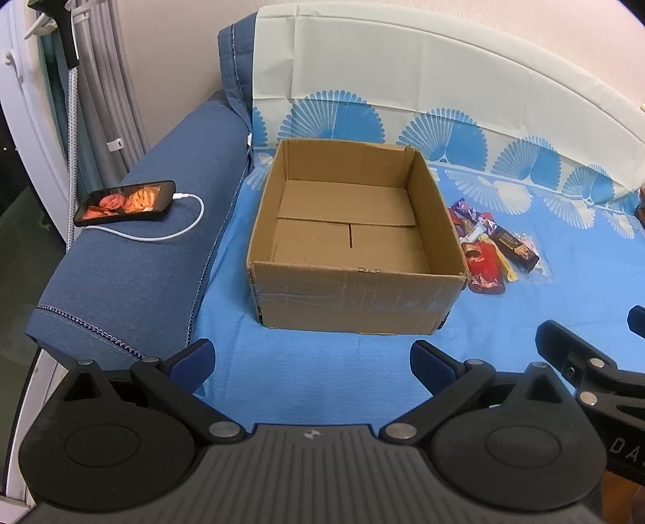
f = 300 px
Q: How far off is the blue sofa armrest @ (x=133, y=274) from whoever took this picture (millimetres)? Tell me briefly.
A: The blue sofa armrest @ (x=133, y=274) sits 306 mm from the camera.
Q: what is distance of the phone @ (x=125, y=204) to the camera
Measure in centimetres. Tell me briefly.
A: From the lens, the phone @ (x=125, y=204) is about 36.2 cm away.
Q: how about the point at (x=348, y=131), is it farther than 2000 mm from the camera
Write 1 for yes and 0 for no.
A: 0
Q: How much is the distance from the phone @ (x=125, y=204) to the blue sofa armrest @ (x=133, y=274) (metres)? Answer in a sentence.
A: Taking depth into account, the phone @ (x=125, y=204) and the blue sofa armrest @ (x=133, y=274) are 0.129 m apart.
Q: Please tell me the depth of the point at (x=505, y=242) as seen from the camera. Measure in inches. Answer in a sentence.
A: The range from the camera to the point at (x=505, y=242) is 21.6 in.
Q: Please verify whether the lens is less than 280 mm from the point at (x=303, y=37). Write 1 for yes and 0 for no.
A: 0
